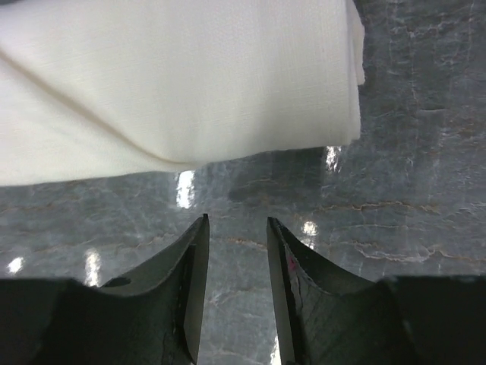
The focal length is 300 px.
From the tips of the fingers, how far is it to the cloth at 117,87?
Around 8.4 cm to the cloth at 117,87.

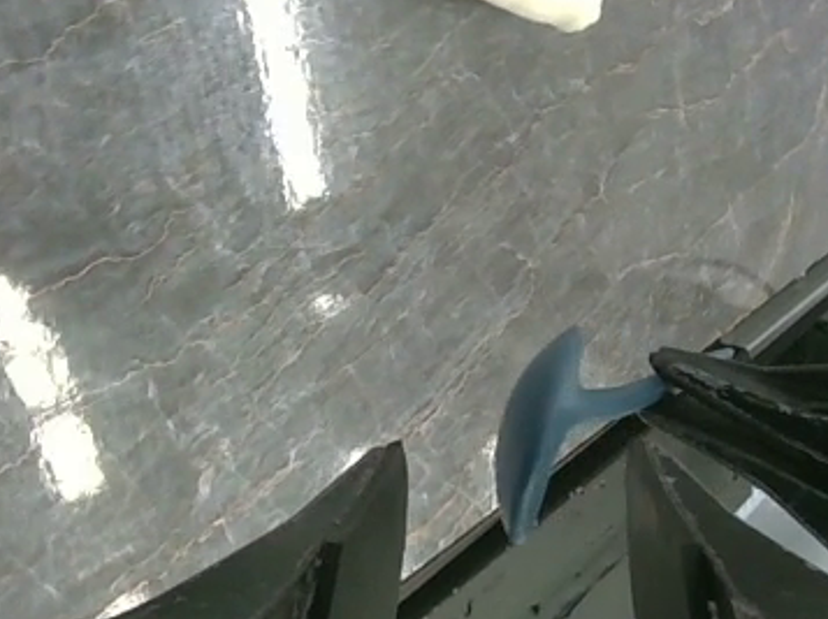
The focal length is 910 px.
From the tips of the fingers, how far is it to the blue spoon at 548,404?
Around 3.9 cm to the blue spoon at 548,404.

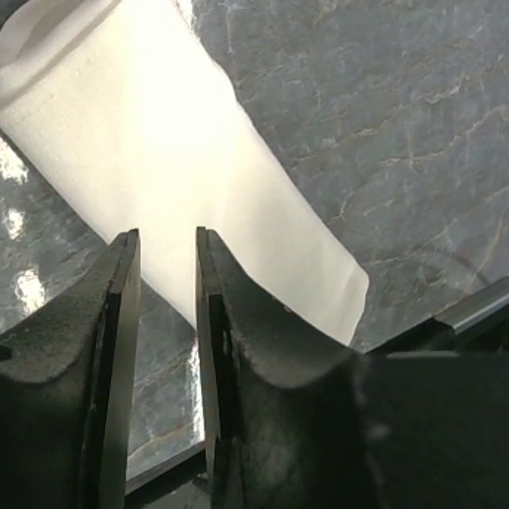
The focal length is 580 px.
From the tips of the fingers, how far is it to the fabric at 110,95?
Around 8.7 cm to the fabric at 110,95.

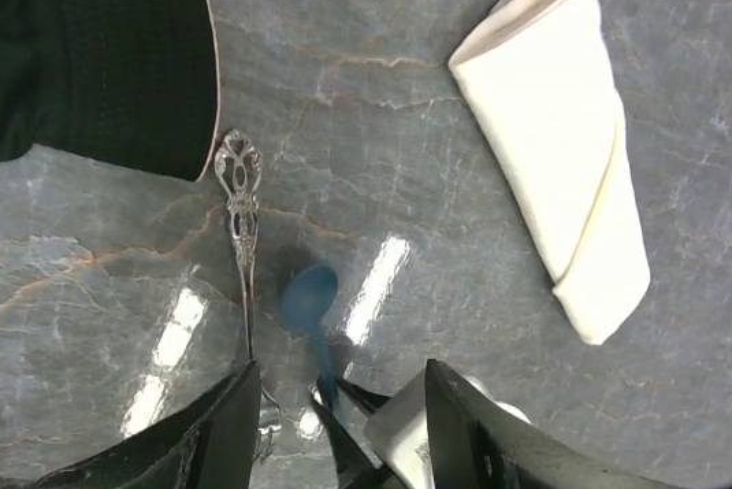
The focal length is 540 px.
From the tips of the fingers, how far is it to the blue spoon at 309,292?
Around 15.8 cm to the blue spoon at 309,292.

